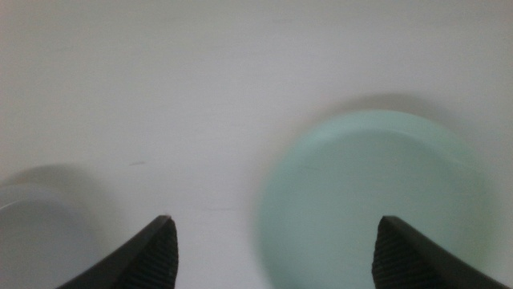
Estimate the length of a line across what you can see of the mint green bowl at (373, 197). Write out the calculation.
True span ≈ 18.5 cm
Edges: (260, 199), (494, 199)
Apparent span = 494 - 260 = 234 px
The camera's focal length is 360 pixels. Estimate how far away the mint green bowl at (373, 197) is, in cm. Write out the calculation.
Distance = focal length · true span / apparent span = 360 · 18.5 / 234 = 28.5 cm
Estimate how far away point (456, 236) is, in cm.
28.3
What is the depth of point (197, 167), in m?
0.335
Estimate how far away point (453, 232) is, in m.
0.284
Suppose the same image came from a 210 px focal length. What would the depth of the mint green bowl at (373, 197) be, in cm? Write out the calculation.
Distance = focal length · true span / apparent span = 210 · 18.5 / 234 = 16.6 cm
